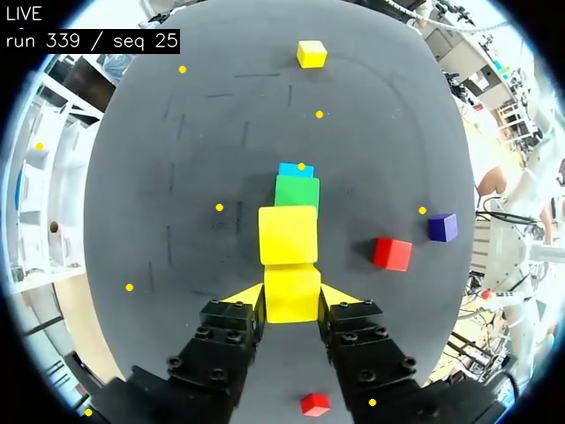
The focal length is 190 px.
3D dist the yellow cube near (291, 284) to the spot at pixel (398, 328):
21.3 cm
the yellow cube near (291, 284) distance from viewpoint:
9.4 cm
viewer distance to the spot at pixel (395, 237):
19.3 cm
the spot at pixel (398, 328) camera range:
19.1 cm
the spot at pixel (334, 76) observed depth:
19.5 cm
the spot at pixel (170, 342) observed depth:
16.9 cm
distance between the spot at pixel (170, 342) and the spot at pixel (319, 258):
23.1 cm
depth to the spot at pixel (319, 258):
18.6 cm
